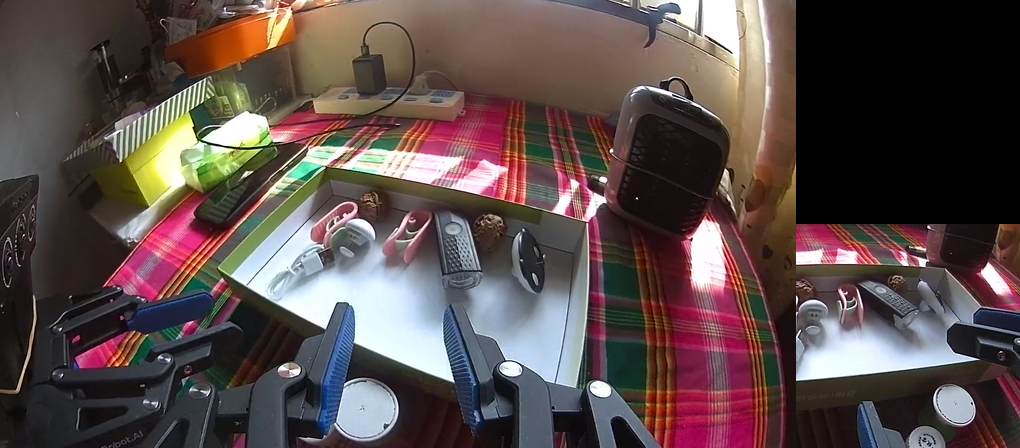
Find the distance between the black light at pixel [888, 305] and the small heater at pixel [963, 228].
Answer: approx. 20.9 centimeters
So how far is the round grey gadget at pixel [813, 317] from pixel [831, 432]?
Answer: approx. 10.3 centimeters
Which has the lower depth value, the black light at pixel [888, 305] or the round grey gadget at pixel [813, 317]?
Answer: the round grey gadget
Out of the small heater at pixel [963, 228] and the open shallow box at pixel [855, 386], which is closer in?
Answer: the open shallow box
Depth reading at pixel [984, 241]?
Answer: approx. 38.7 centimeters
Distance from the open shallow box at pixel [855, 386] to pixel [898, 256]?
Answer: approx. 28.4 centimeters
